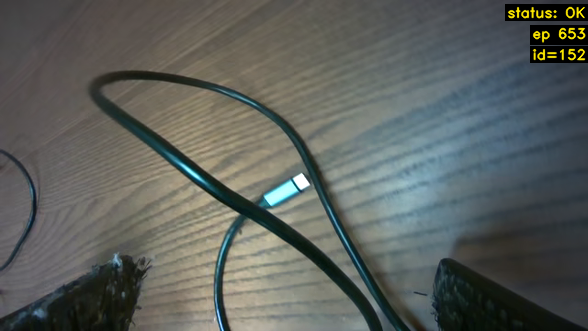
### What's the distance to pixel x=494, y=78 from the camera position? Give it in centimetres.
around 12.8 cm

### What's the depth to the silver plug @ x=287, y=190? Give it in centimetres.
around 17.0 cm

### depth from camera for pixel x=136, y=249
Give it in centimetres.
around 24.9 cm

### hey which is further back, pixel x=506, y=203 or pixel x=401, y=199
pixel x=401, y=199

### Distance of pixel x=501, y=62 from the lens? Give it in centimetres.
around 12.8 cm

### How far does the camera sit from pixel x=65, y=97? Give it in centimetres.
around 35.5 cm

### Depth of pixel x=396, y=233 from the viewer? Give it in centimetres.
around 14.3 cm

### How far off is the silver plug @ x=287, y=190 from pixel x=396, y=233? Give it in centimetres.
around 6.2 cm

